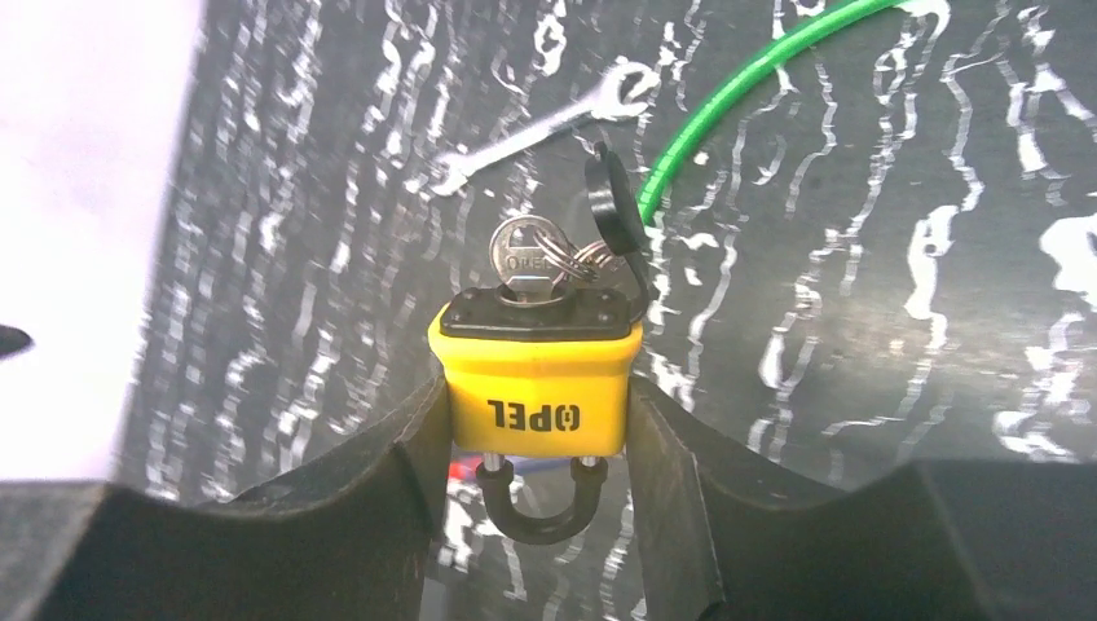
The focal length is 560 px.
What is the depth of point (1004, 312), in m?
0.237
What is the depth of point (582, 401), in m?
0.134
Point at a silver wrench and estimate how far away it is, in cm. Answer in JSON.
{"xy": [603, 106], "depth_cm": 35.7}
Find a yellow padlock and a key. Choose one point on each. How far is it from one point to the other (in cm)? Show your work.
Yellow padlock: pixel (534, 361), depth ≈ 12.7 cm
Key: pixel (527, 272), depth ≈ 13.1 cm
Offset across the image ≈ 2.1 cm
Depth offset = 13.1 - 12.7 = 0.4 cm
Straight-line distance = √(offset across the image² + depth offset²) = √(2.1² + 0.4²) = 2.1 cm
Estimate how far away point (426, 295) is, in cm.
43.1
